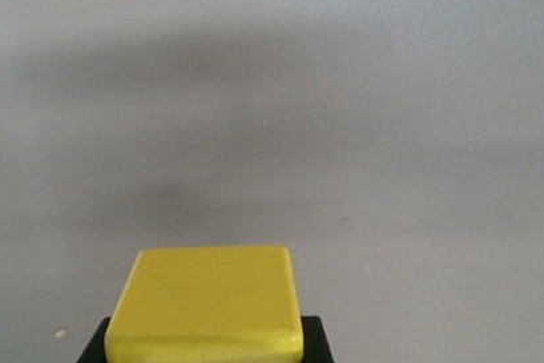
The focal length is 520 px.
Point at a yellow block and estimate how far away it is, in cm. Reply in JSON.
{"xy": [205, 345], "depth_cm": 12.4}
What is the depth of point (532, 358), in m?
0.317
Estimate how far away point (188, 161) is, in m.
0.302
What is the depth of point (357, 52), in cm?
27.8
